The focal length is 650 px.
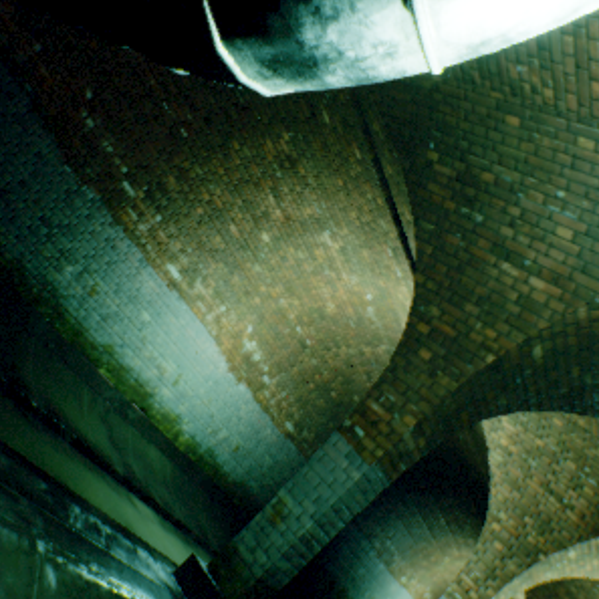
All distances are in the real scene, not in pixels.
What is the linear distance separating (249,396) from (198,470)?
1.65 meters

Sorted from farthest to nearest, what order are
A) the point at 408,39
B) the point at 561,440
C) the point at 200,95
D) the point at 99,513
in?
the point at 561,440, the point at 200,95, the point at 99,513, the point at 408,39

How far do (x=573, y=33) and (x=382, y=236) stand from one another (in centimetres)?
464

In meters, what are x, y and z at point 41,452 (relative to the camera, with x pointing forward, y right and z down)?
(6.74, -2.72, 1.58)

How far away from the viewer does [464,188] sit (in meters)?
5.73

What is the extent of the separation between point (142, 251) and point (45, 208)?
1.58 meters

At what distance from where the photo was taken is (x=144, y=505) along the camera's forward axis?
935 centimetres

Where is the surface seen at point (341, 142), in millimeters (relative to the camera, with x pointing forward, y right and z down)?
(7485, 481, -1868)

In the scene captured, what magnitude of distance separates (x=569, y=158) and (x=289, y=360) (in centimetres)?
794

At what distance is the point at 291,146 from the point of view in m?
8.40

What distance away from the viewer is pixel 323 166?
27.8ft

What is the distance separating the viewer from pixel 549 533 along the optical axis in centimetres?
920

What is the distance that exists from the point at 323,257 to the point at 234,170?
2149 millimetres

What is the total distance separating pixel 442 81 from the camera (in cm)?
544

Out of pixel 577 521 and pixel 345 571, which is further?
pixel 345 571

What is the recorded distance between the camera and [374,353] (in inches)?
482

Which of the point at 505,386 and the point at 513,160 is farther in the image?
the point at 505,386

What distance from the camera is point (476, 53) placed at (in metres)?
1.63

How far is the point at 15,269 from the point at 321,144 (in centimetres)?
425

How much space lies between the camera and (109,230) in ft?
28.4

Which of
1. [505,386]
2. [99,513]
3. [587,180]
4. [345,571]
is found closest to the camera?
[587,180]

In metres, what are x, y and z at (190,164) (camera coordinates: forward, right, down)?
(8.70, -1.51, -1.89)
